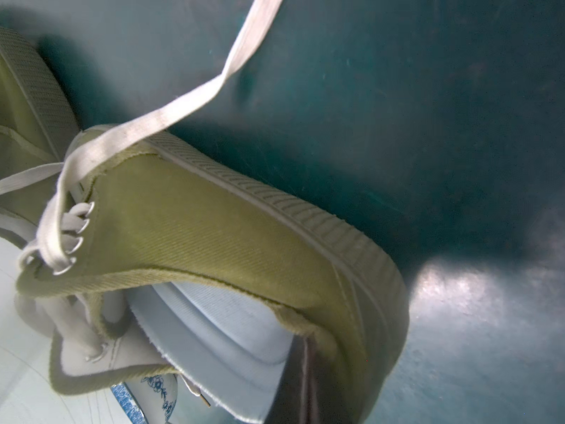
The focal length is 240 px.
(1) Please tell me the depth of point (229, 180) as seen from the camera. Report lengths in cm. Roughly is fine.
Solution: About 11 centimetres.
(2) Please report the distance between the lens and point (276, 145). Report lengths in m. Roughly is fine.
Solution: About 0.12 metres.
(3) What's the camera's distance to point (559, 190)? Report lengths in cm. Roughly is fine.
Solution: About 7 centimetres.
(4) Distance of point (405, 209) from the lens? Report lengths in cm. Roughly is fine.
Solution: About 10 centimetres.
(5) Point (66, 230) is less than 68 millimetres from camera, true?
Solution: No.
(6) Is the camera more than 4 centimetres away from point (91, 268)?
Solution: Yes.
